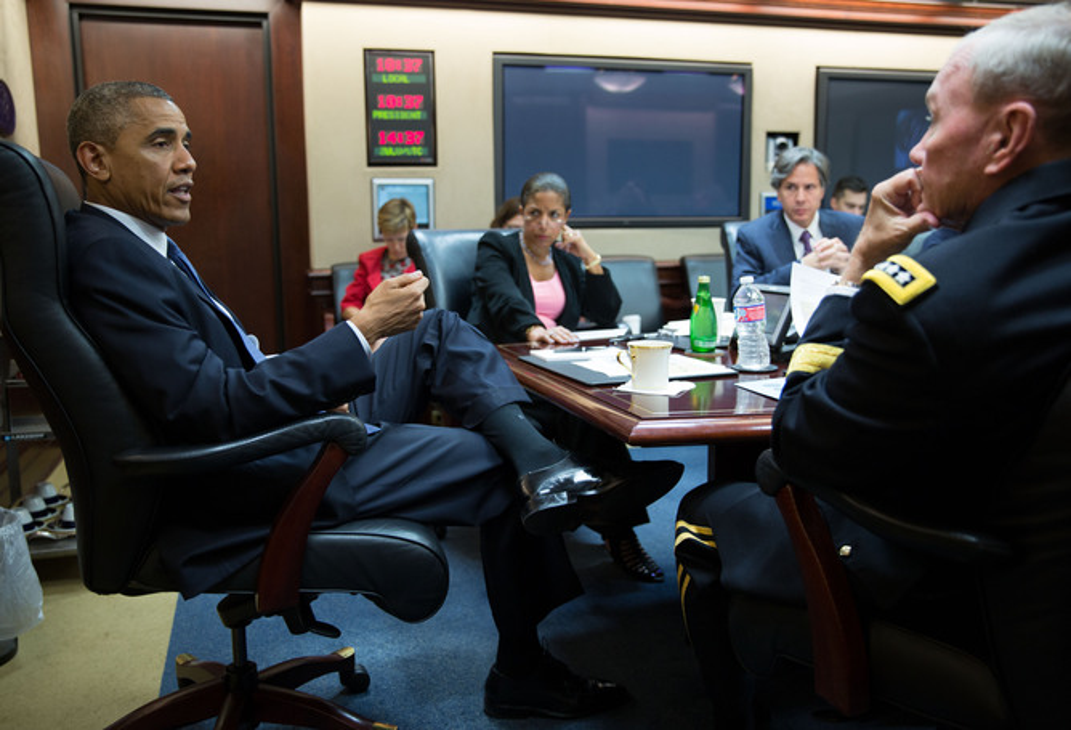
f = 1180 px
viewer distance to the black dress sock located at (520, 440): 2.35 m
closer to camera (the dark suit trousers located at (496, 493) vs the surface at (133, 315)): the surface at (133, 315)
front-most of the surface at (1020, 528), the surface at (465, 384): the surface at (1020, 528)
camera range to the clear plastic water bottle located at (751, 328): 2.58 m
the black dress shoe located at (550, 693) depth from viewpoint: 2.41 m
